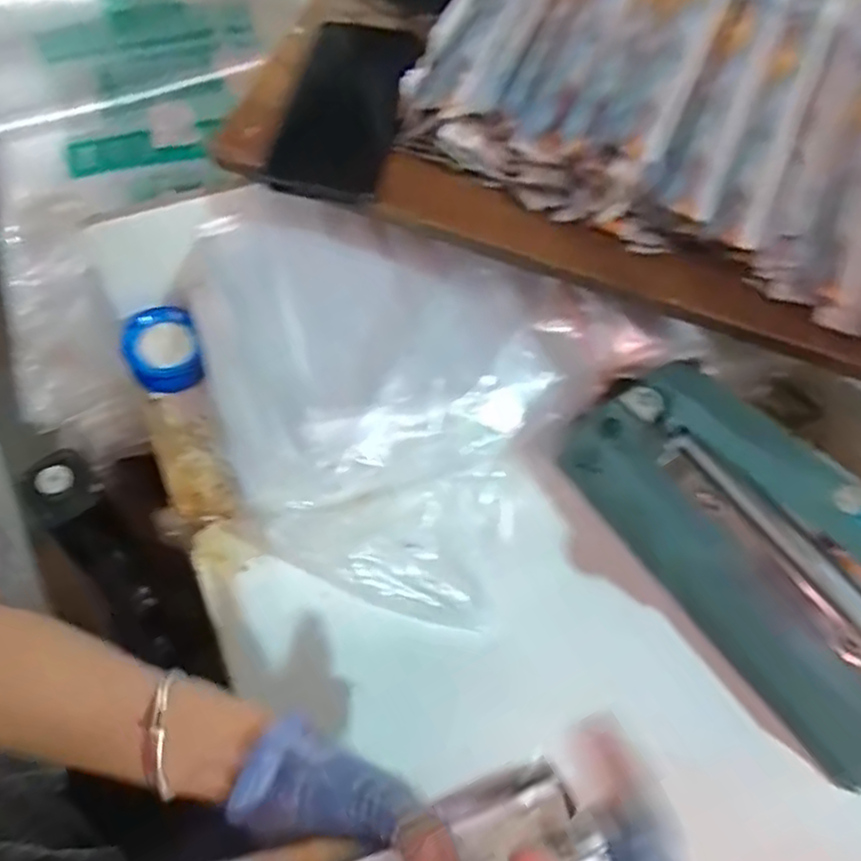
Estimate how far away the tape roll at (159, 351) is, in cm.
58.9
